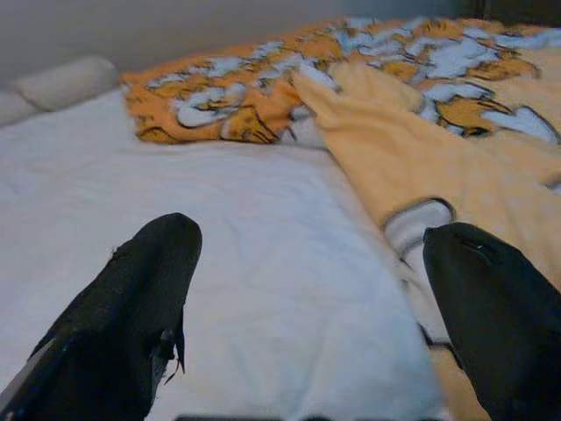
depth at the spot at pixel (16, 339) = 13.9 in
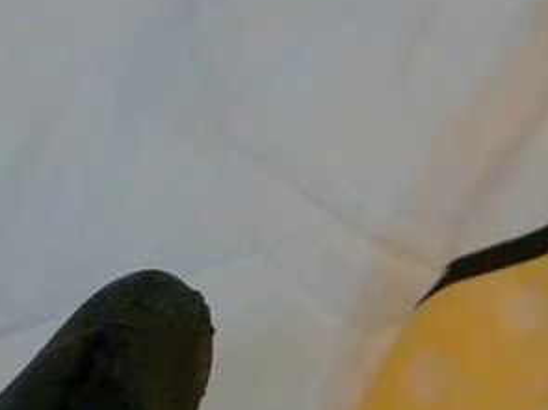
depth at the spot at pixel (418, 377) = 6.8 in
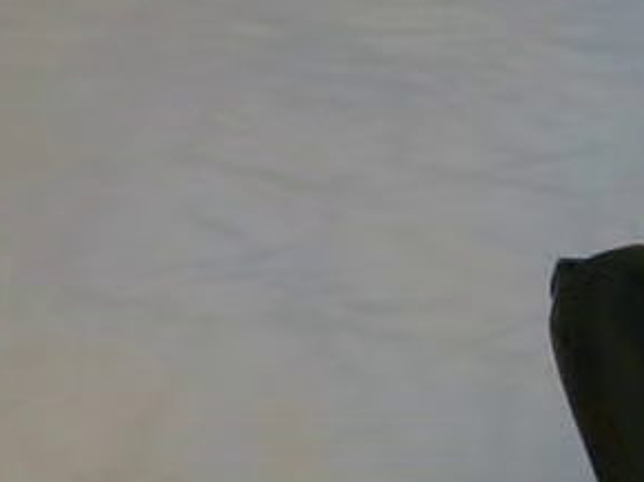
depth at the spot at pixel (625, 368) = 3.6 in
